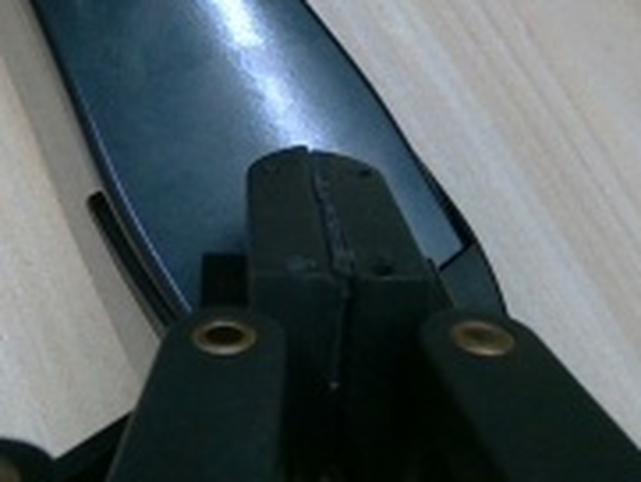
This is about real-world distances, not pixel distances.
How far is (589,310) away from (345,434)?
0.239 ft

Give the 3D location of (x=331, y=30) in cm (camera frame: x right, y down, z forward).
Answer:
(0.2, -4.1, 14.7)

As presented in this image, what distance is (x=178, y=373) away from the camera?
66 millimetres

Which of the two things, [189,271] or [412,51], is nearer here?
[189,271]

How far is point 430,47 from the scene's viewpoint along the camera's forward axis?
0.150m

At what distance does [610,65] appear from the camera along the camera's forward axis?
0.510 feet

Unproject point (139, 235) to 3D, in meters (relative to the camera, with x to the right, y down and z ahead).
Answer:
(-0.027, -0.001, 0.114)

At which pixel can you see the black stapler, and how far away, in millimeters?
(200, 44), 130 millimeters

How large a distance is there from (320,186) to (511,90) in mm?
69

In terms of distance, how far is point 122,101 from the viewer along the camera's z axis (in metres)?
0.125

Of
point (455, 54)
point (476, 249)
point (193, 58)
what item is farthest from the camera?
point (455, 54)

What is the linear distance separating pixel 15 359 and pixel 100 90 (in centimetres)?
4.6

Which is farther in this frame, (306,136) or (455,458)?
(306,136)

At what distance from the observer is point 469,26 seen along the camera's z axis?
153mm

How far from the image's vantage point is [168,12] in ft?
0.429

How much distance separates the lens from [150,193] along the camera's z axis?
0.116 meters

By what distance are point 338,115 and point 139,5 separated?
42 millimetres

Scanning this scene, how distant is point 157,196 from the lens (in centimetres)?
11.4
